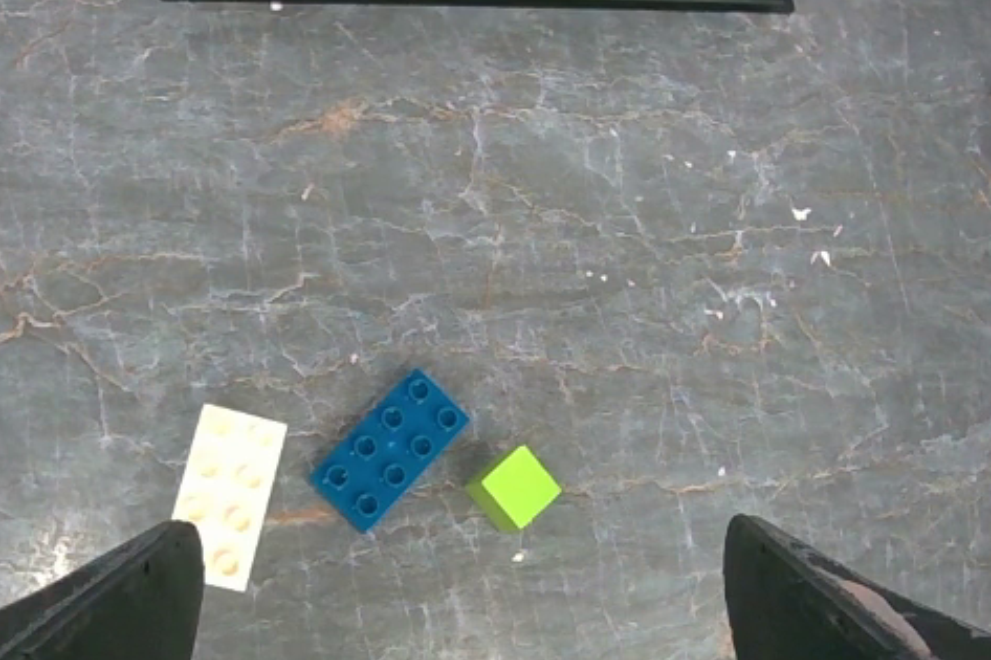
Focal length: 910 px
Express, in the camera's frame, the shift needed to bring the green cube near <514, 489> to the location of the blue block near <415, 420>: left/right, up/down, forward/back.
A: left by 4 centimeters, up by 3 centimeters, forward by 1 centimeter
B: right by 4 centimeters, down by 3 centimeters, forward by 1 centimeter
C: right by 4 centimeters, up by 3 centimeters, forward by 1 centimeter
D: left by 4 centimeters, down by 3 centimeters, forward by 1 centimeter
A
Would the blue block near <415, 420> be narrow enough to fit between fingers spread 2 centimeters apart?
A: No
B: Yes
A
